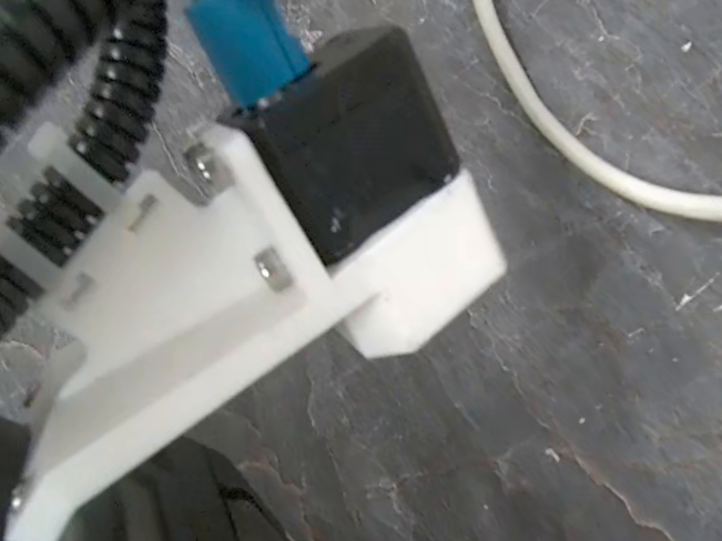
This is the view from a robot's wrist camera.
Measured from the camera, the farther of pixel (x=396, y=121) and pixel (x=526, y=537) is pixel (x=526, y=537).
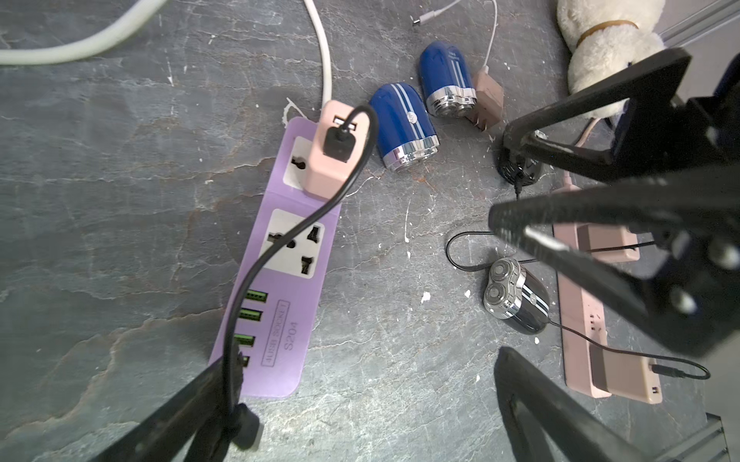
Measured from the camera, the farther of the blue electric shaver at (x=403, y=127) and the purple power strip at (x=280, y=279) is the blue electric shaver.
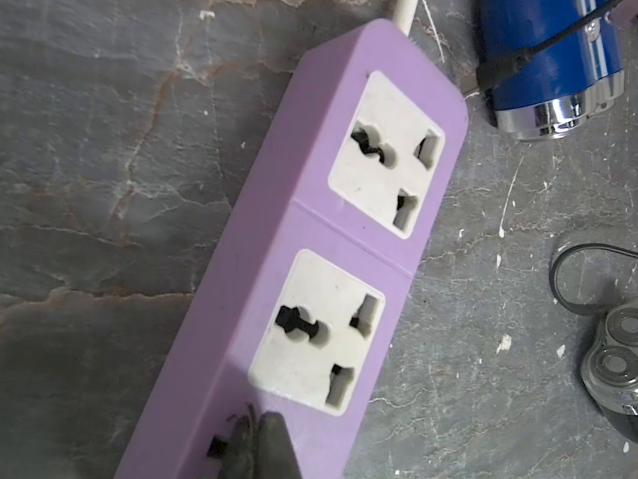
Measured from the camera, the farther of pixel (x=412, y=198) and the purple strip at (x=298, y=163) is pixel (x=412, y=198).
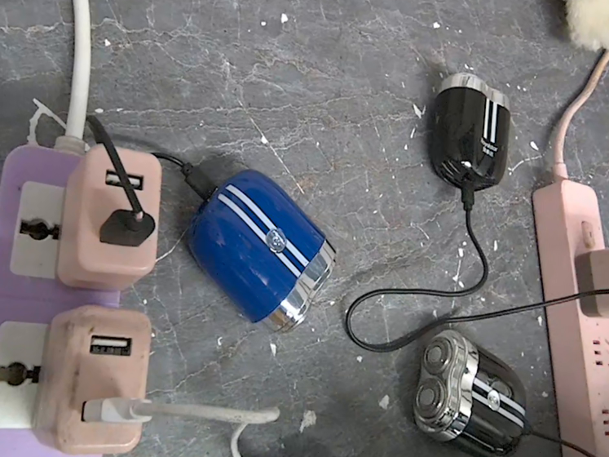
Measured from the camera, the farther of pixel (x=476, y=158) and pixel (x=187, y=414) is pixel (x=476, y=158).
